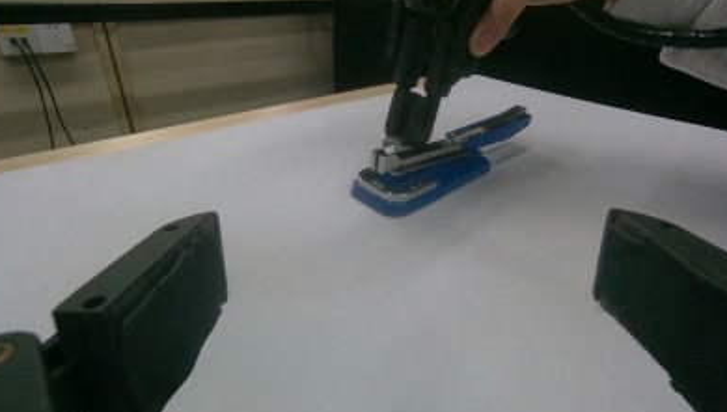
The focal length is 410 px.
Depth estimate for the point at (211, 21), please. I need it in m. about 1.364 meters
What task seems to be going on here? Handling a stapler with a gripper
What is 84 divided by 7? 12
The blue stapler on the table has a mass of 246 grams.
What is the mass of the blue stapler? The blue stapler has a mass of 246 grams.
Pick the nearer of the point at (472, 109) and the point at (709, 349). the point at (709, 349)
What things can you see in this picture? A white tabletop, a blue object being touched by a dark tool, part of a hand, two dark gripper fingers, and a wall socket with cables.
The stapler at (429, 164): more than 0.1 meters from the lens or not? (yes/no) yes
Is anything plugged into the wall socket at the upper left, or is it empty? It is in use, with dark cables plugged into it.
